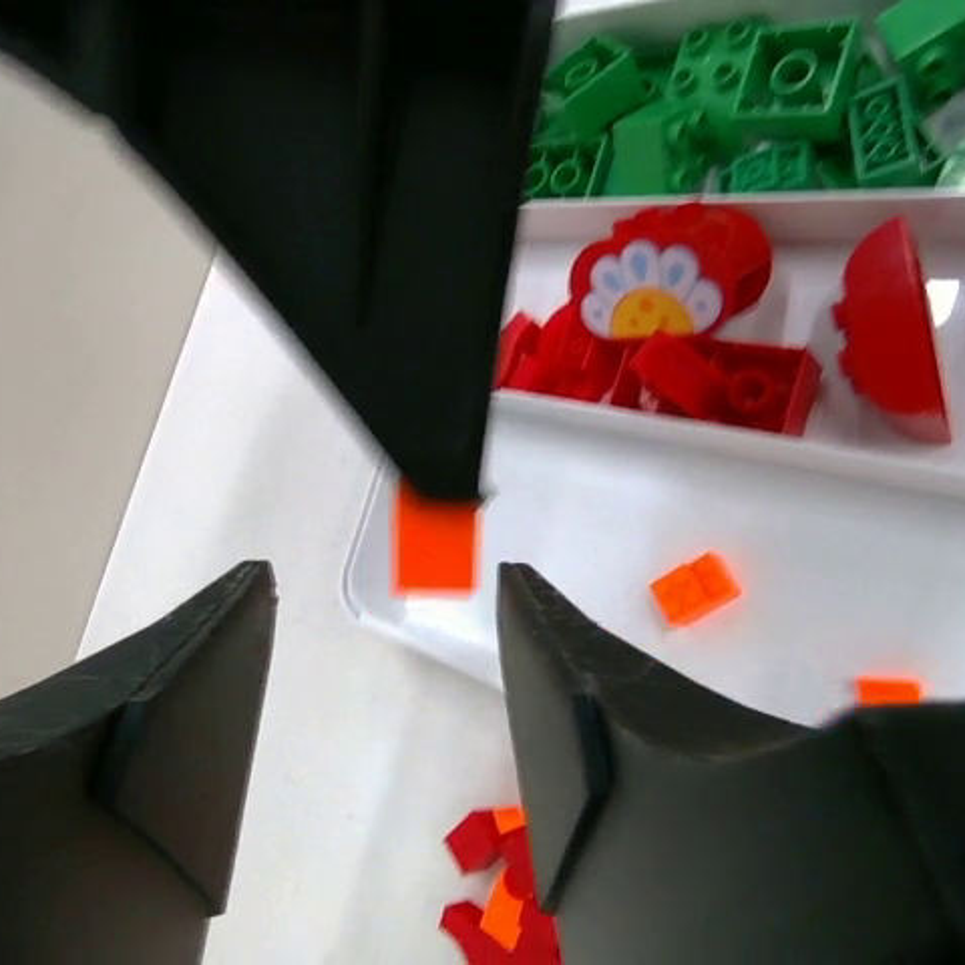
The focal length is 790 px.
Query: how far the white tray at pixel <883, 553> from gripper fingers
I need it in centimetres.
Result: 17.9 centimeters.
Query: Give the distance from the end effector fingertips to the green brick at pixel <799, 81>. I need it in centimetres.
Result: 24.1 centimeters.
